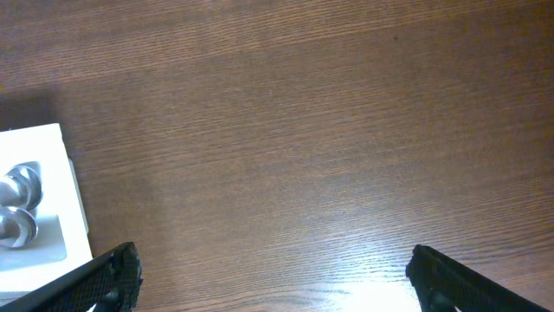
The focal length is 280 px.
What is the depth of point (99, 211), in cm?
28.7
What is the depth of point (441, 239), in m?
0.304
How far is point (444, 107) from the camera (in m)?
0.299
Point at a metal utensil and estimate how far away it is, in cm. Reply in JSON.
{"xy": [18, 224], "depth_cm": 24.8}
